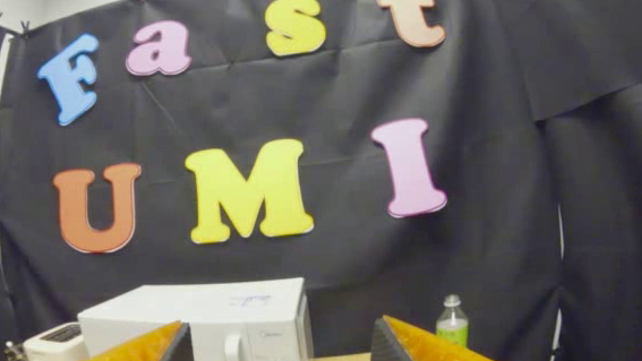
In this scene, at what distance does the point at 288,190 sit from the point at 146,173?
431 mm

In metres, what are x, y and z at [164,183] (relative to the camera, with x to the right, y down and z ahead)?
(-0.455, 0.011, 0.990)

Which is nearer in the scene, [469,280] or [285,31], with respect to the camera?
[469,280]

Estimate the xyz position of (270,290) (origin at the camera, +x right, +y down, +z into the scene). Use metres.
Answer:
(-0.103, 0.264, 0.728)

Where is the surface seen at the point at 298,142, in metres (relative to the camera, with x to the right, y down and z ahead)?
(-0.063, -0.125, 1.030)

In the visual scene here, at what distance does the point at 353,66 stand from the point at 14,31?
4.837 feet

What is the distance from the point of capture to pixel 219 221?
38.93 inches

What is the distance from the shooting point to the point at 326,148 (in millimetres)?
1025

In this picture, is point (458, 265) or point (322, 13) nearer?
point (458, 265)

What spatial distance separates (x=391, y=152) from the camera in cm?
100.0

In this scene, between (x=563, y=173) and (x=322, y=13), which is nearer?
(x=563, y=173)

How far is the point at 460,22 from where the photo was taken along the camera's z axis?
101.5cm

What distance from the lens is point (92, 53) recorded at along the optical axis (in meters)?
1.043

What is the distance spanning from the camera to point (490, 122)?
3.209ft

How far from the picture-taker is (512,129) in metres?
0.964

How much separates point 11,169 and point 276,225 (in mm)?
1017

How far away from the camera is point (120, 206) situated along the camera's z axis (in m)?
0.974

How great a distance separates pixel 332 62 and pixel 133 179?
2.400 ft

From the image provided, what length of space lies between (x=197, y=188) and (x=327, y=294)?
505 millimetres

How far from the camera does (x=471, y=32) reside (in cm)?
101.6

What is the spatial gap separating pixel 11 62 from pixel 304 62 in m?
1.221
